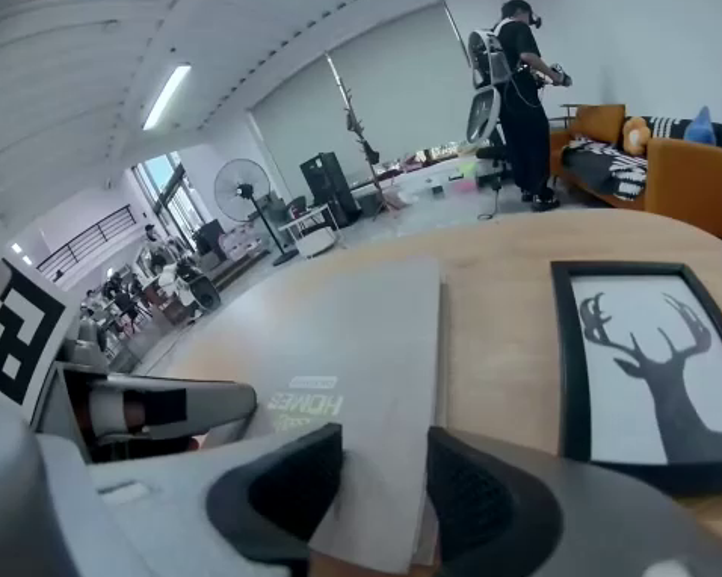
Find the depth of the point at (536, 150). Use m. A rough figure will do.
Measured from the camera, the point at (536, 150) is 1.3 m away.
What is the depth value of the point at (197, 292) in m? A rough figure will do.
From the viewpoint of this photo, the point at (197, 292) is 2.5 m away.
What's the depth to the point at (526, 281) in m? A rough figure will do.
From where the picture was taken, the point at (526, 281) is about 0.2 m away.
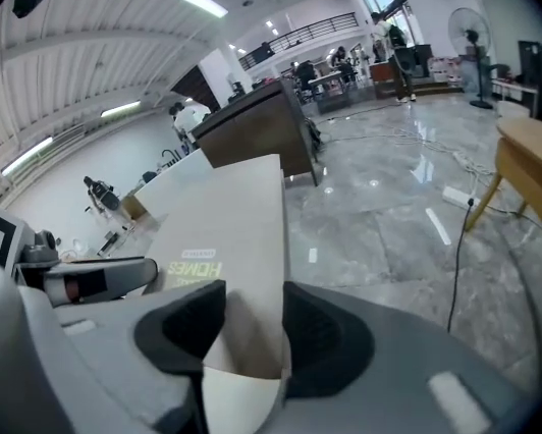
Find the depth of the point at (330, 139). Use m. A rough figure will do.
Measured from the camera, the point at (330, 139) is 1.7 m away.
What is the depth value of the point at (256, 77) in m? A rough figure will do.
From the viewpoint of this photo, the point at (256, 77) is 6.6 m away.
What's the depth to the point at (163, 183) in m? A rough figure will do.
From where the picture was taken, the point at (163, 183) is about 1.6 m away.
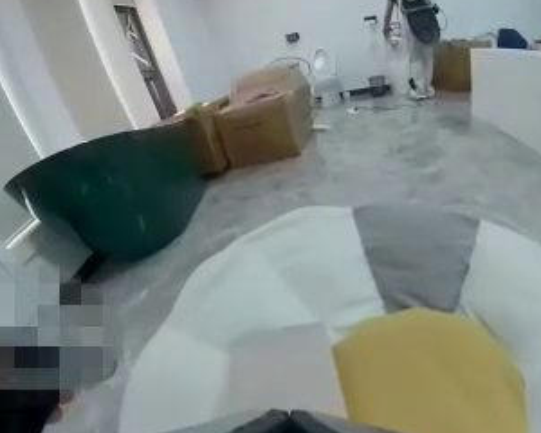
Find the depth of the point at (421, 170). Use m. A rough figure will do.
Measured from the camera, the point at (421, 170) is 1.4 m away.
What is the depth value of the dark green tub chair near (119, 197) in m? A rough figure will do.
From the viewpoint of this photo, the dark green tub chair near (119, 197) is 1.2 m away.
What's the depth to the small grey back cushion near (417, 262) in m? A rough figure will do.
From where the picture was taken, the small grey back cushion near (417, 262) is about 0.5 m away.
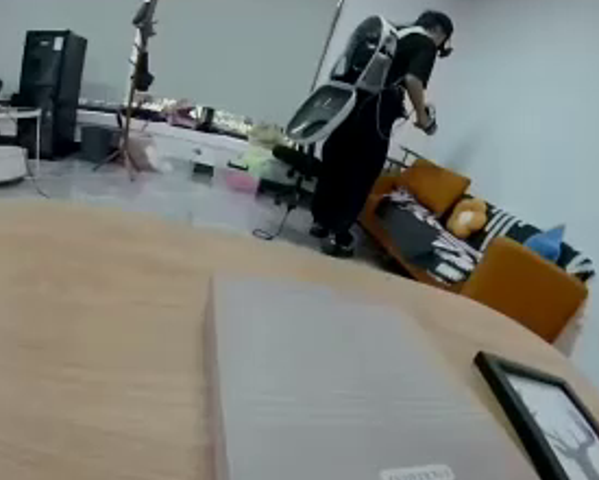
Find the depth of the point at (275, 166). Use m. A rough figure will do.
Measured from the camera, the point at (275, 166) is 3.1 m away.
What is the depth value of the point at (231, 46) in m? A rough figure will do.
From the viewpoint of this photo, the point at (231, 46) is 3.2 m away.
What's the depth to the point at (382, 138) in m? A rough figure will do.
From where the picture was taken, the point at (382, 138) is about 2.0 m away.
